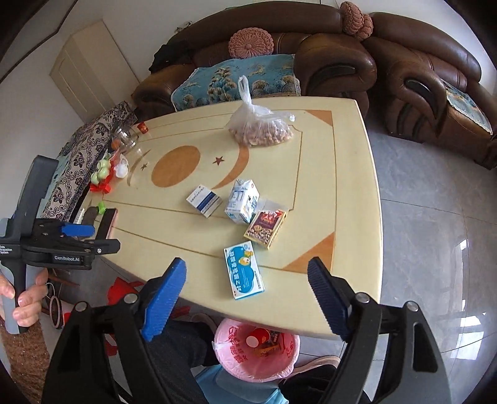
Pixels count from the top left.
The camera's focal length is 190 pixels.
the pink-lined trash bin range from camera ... 398 mm
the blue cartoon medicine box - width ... 61 mm
